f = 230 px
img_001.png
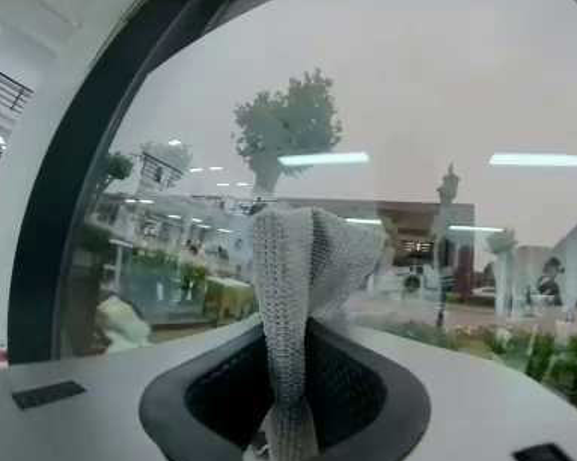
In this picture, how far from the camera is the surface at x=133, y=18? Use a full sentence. Along the camera's viewing axis, the surface at x=133, y=18 is 44.6 cm out.
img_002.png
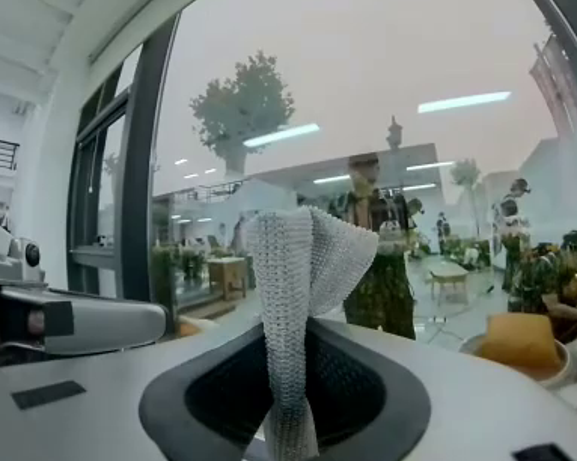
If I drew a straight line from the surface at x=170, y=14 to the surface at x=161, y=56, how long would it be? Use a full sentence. The vector from the surface at x=170, y=14 to the surface at x=161, y=56 has a length of 26.0 cm.
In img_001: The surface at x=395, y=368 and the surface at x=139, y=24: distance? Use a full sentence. From the surface at x=395, y=368 to the surface at x=139, y=24 it is 93.8 cm.
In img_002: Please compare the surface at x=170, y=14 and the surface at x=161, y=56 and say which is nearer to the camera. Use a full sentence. In the depth comparison of the surface at x=170, y=14 and the surface at x=161, y=56, the closer one is the surface at x=170, y=14.
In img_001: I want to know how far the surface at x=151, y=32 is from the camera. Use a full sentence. The camera is separated from the surface at x=151, y=32 by 50.9 cm.
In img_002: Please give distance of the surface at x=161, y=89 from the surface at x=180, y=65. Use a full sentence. The surface at x=161, y=89 and the surface at x=180, y=65 are 18.3 cm apart.
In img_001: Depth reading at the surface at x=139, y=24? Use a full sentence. The distance from the camera to the surface at x=139, y=24 is 46.8 cm.
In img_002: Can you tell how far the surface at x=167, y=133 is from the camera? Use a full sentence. Measured from the camera, the surface at x=167, y=133 is 96.8 cm away.
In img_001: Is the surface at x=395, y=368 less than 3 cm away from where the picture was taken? no
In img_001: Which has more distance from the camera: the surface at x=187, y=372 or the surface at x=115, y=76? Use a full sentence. Between the surface at x=115, y=76 and the surface at x=187, y=372, the one lying at greater depth is the surface at x=115, y=76.
